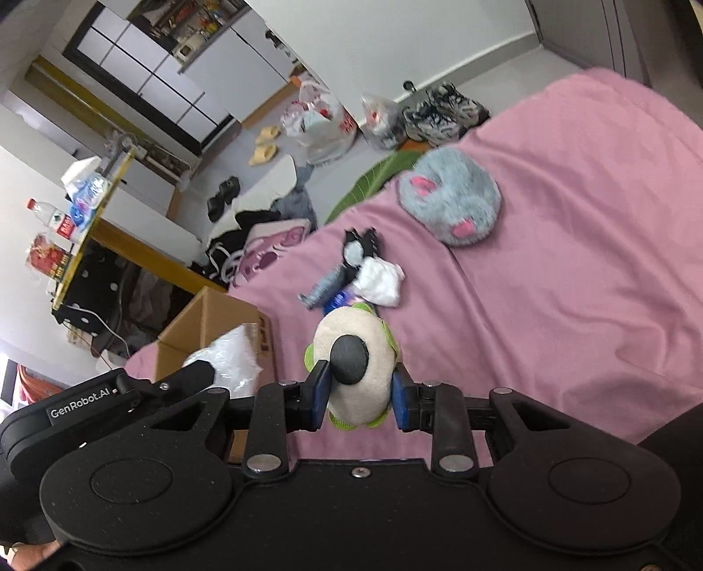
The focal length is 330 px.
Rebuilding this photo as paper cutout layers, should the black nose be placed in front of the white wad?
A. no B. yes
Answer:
B. yes
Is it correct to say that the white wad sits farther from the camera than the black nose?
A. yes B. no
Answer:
A. yes
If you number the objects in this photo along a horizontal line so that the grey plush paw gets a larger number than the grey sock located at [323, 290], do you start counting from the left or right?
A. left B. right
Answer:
A. left
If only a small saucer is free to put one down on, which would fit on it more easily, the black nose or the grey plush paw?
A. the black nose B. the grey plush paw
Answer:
A. the black nose
